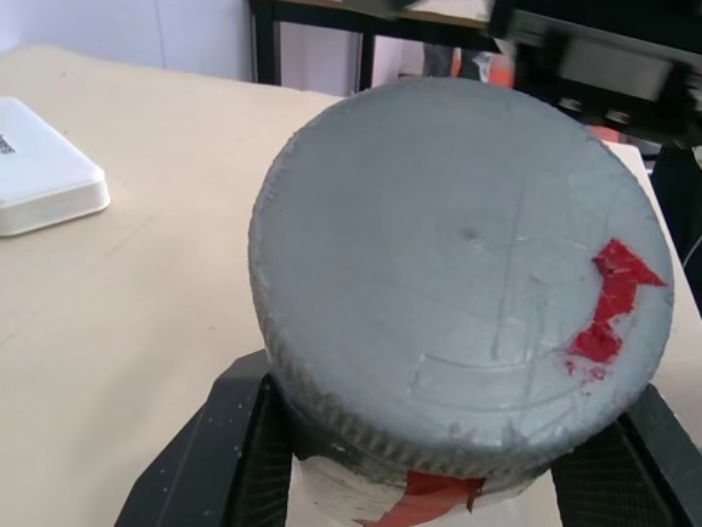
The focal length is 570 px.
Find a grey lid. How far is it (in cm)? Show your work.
Position in the image: (431, 224)
Edges: (254, 297), (668, 256)
Size in the image = √((668 − 254)² + (297 − 256)²) = 416 px
Real size ≈ 4.8 cm
Distance from the camera = focal length × real size ÷ size in the image = 570 × 4.8 ÷ 416 = 6.6 cm
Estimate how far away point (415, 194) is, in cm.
6.6
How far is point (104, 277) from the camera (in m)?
0.34
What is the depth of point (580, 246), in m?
0.07
